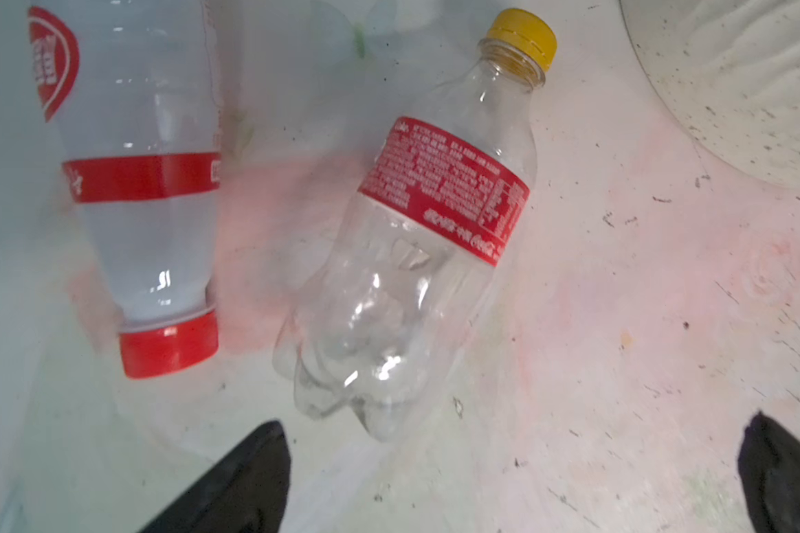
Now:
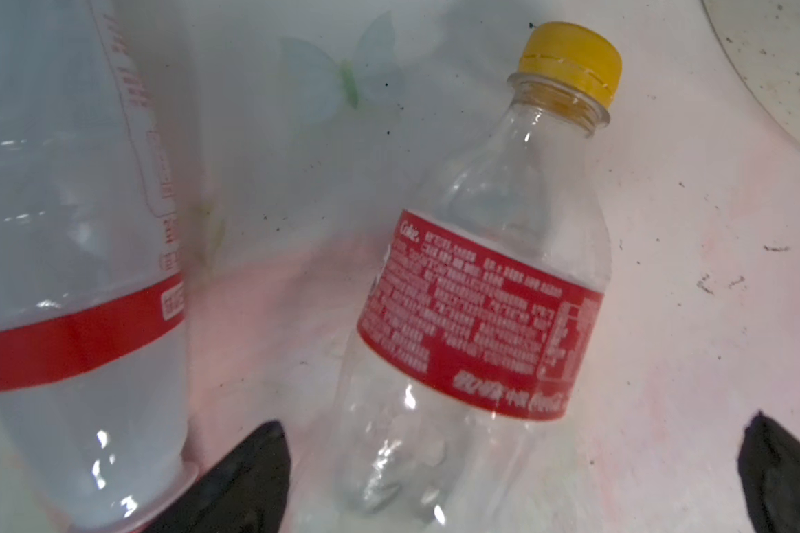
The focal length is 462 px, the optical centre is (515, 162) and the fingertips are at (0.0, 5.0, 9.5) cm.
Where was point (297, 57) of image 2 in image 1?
[322, 14]
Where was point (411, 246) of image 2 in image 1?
[403, 135]
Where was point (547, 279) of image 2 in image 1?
[491, 161]
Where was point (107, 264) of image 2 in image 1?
[175, 129]
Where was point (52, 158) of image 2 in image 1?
[153, 45]
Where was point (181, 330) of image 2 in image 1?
[216, 196]
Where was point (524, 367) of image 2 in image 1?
[470, 215]
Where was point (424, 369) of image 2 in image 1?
[405, 206]
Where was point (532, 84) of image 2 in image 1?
[494, 47]
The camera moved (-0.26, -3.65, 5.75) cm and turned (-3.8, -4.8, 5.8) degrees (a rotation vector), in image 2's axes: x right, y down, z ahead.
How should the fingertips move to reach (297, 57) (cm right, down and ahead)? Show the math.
In image 1: (322, 14)
Lens distortion: small, but non-square pixels can throw off triangulation
Depth by eye ≈ 16.5 cm
Right of the camera ≈ -7.8 cm
Down from the camera ≈ -3.5 cm
From the fingertips = (right, down, depth) − fingertips = (-7.8, -3.5, 16.5) − (0.0, 5.0, 9.5) = (-7.8, -8.5, 7.0) cm
Is that point where the fingertips would close? no
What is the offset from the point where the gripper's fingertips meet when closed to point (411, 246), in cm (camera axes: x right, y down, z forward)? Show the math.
In image 1: (403, 135)
Lens distortion: small
Without the rotation = (403, 135) rotated by (3.8, 4.8, -5.8) degrees = (439, 114)
Parallax in y = 114 − 246 = -132 px
Pixels from centre = 114 − 162 = -48 px
Depth = (focal length × move down − pixels from centre × move ahead) ÷ parallax = (462 × (-3.65) − (-48) × 5.75) ÷ (-132) = (-1686.3 − (-276)) ÷ (-132) = -1410.3 ÷ (-132) = 10.7 cm
Right of the camera = (x − centre x) × depth ÷ focal length = (411 − 515) × 10.7 ÷ 462 = -2.4 cm
Down from the camera = (y − centre y) × depth ÷ focal length = (246 − 162) × 10.7 ÷ 462 = 1.9 cm
From the fingertips = (right, down, depth) − fingertips = (-2.4, 1.9, 10.7) − (0.0, 5.0, 9.5) = (-2.4, -3.1, 1.2) cm
Is that point where the fingertips would close? no
